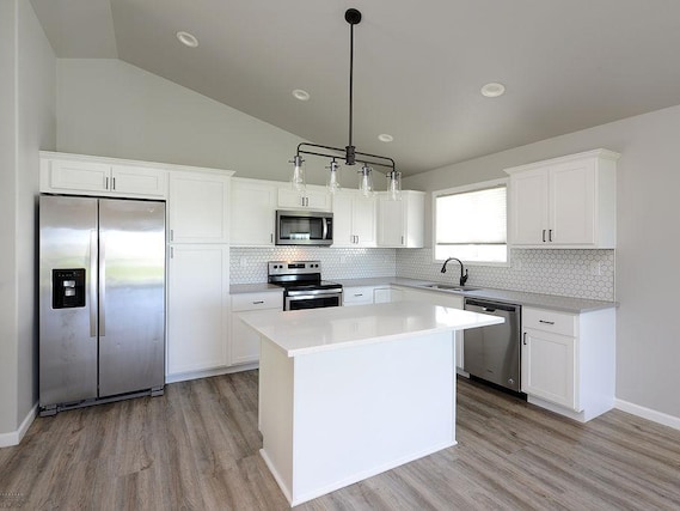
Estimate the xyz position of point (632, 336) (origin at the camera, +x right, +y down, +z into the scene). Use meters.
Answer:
(2.49, 0.69, 3.14)

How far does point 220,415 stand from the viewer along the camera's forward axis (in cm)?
301

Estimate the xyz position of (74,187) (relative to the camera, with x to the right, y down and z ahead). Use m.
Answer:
(-2.33, -0.60, 3.16)

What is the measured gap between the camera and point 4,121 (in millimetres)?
2567

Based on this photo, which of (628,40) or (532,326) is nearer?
(628,40)

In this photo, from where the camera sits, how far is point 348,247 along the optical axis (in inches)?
197

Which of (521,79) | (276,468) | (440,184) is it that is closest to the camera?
(276,468)

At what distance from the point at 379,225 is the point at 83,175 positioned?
352cm

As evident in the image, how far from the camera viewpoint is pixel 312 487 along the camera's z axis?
206 cm

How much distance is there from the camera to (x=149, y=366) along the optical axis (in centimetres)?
334

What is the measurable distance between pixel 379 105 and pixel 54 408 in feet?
13.0

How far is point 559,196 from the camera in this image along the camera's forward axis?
3.26 metres

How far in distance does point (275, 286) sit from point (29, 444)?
2469mm

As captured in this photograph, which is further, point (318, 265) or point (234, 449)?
point (318, 265)

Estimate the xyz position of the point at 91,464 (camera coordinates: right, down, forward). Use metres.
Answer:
(-1.59, 1.34, 2.30)

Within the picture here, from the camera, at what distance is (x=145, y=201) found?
10.9 feet

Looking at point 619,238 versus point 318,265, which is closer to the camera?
point 619,238

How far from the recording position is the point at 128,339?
3.26 m

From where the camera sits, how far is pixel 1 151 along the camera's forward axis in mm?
2563

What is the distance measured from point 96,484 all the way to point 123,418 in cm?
90

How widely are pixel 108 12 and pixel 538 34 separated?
3.51 m

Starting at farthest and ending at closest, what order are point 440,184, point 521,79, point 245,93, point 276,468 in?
point 440,184 > point 245,93 > point 521,79 > point 276,468

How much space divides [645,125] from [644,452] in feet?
8.20
